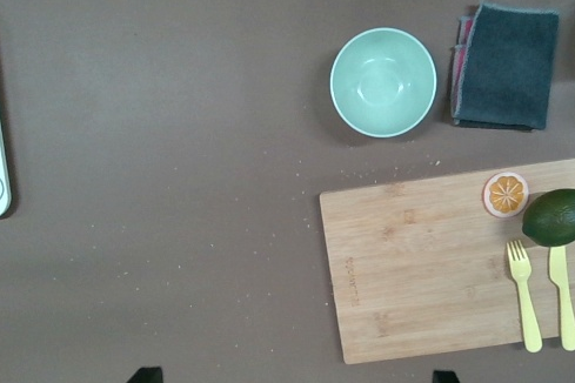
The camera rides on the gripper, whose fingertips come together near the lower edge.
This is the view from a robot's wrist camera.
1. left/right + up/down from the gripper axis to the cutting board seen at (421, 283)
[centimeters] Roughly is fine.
right: 13 cm, then down: 8 cm
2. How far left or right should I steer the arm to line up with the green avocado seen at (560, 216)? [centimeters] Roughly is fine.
right: 27 cm
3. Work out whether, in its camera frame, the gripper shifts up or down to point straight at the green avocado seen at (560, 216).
up
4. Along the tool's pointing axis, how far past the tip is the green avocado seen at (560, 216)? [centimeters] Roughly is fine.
36 cm
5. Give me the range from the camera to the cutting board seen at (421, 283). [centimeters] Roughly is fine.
59 cm
